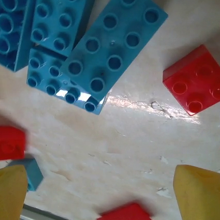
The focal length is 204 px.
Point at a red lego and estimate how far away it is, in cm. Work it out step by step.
Pixel: (200, 79)
Edges: (181, 59), (212, 104)
Size in pixels = √((212 − 181)² + (104 − 59)²) = 55 px
True size ≈ 3.5 cm
Depth = focal length × true size ÷ size in pixels = 204 × 3.5 ÷ 55 = 13.0 cm
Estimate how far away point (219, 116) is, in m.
0.149
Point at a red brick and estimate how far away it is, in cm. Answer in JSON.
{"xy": [127, 212], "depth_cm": 21.4}
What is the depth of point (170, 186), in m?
0.194
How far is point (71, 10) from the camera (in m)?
0.125
